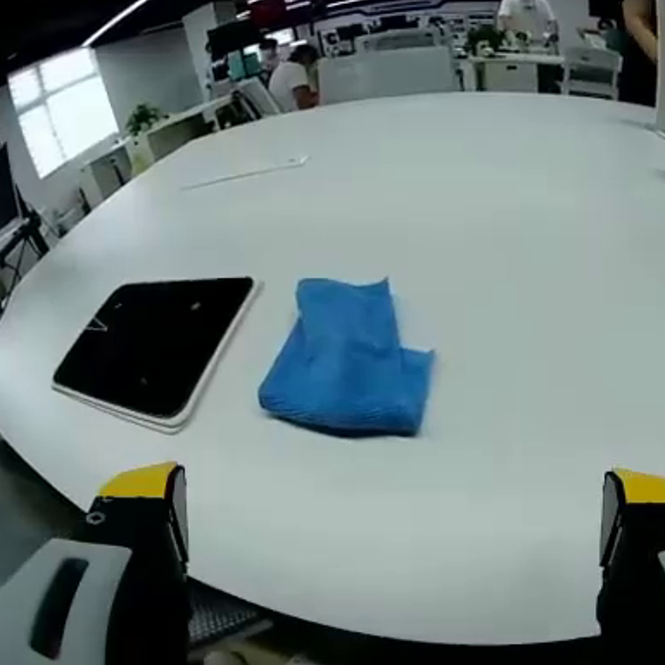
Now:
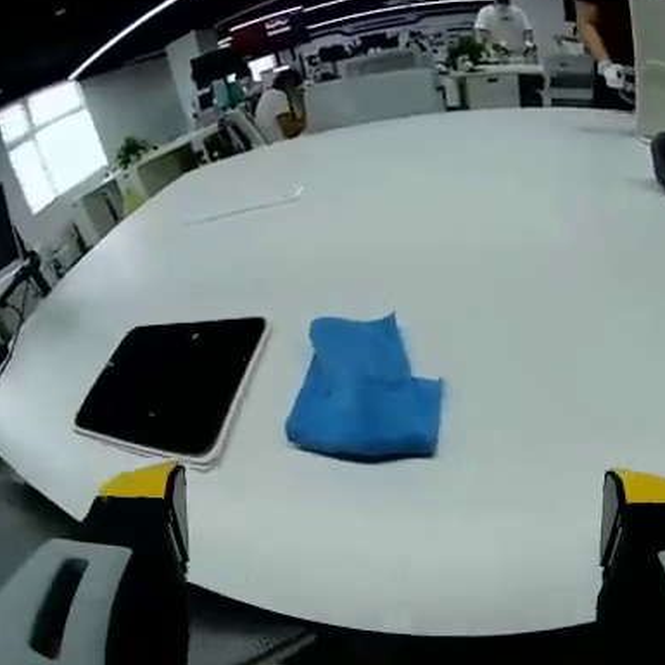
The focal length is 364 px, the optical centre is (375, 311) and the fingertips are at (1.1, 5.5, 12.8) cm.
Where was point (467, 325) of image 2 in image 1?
[466, 298]
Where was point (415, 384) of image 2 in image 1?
[403, 355]
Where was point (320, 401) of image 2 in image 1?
[301, 368]
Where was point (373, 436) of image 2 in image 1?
[354, 408]
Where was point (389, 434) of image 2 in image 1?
[371, 407]
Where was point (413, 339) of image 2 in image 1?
[407, 308]
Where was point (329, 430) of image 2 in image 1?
[307, 400]
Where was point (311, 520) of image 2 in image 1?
[279, 497]
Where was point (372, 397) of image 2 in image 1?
[356, 367]
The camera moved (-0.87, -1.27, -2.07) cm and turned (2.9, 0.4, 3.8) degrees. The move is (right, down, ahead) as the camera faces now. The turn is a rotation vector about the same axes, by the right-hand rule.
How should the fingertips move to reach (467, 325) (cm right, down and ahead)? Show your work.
In image 1: (466, 298)
Lens distortion: too large to triangulate
Estimated depth ≈ 29.3 cm
Right of the camera = (x − centre x) × depth ÷ focal length = (467 − 375) × 29.3 ÷ 364 = 7.4 cm
Down from the camera = (y − centre y) × depth ÷ focal length = (325 − 311) × 29.3 ÷ 364 = 1.1 cm
From the fingertips = (right, down, depth) − fingertips = (7.4, 1.1, 29.3) − (1.1, 5.5, 12.8) = (6.3, -4.4, 16.5) cm
If I closed now, would that point be between the fingertips? no
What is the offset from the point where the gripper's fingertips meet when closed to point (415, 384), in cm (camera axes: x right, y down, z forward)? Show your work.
In image 1: (403, 355)
Lens distortion: too large to triangulate
Estimated depth ≈ 25.3 cm
Right of the camera = (x − centre x) × depth ÷ focal length = (415 − 375) × 25.3 ÷ 364 = 2.8 cm
Down from the camera = (y − centre y) × depth ÷ focal length = (384 − 311) × 25.3 ÷ 364 = 5.1 cm
From the fingertips = (right, down, depth) − fingertips = (2.8, 5.1, 25.3) − (1.1, 5.5, 12.8) = (1.7, -0.4, 12.5) cm
If I closed now, would that point be between the fingertips? no
